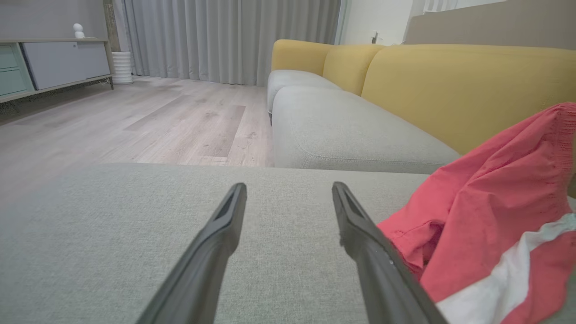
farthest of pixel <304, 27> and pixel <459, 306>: pixel <304, 27>
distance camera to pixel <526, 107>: 0.551 meters
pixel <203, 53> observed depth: 3.169 meters
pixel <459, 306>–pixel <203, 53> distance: 3.771 meters
